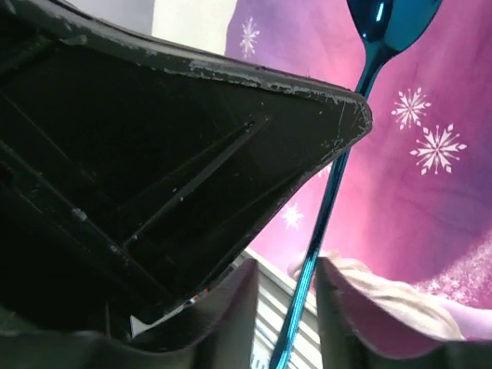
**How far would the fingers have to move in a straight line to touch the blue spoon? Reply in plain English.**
The blue spoon is 95 millimetres away.

